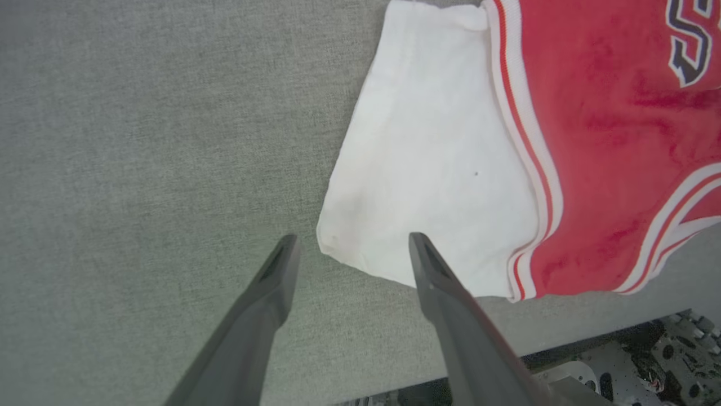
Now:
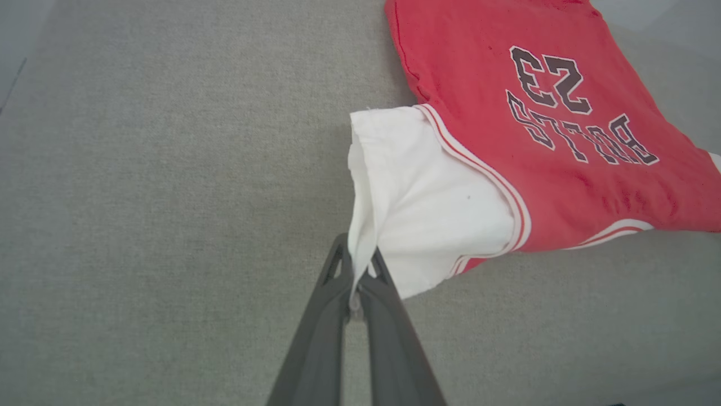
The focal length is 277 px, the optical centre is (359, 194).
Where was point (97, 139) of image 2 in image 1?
out of view
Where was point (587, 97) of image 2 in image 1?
out of view
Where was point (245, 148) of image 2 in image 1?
[166, 47]
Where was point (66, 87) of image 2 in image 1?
out of view
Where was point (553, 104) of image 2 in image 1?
out of view
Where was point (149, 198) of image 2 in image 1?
[57, 155]
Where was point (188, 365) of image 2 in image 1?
[180, 352]
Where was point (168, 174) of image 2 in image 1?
[69, 114]
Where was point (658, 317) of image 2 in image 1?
out of view
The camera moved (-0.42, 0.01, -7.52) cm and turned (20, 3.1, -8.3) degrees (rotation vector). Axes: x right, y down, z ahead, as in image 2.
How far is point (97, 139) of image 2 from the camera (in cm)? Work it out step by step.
Same point in image 1: out of view, so can't triangulate
Depth ≈ 20.9 cm
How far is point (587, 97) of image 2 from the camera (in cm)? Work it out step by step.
Same point in image 1: out of view, so can't triangulate
Depth ≈ 29.2 cm
